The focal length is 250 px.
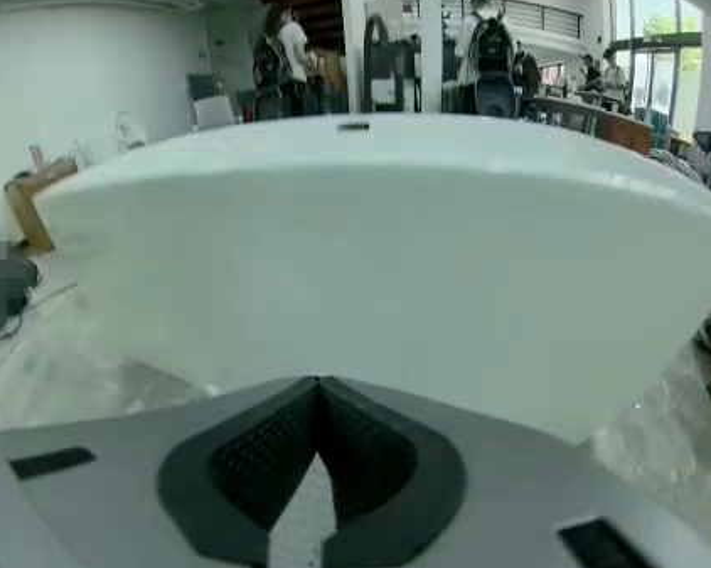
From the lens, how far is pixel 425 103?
225.1 cm

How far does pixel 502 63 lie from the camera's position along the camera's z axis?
4.581ft

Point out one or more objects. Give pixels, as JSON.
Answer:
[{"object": "dotted bath mat", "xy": [297, 557]}, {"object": "bathtub", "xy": [386, 248]}]

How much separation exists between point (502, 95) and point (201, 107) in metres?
3.17

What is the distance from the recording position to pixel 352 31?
2070mm

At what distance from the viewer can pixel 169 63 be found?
2285 mm

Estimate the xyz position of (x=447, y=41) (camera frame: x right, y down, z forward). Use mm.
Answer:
(1035, -2417, 1880)

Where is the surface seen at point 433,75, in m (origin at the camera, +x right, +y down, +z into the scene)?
(0.860, -2.065, 2.047)

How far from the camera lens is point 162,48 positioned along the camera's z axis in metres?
2.06

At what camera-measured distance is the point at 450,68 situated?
203.9 centimetres

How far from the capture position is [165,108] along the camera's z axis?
255.3 centimetres

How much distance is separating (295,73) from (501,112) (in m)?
1.68

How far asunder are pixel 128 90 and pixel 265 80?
7.554 ft

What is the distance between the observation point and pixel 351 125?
71.3 centimetres
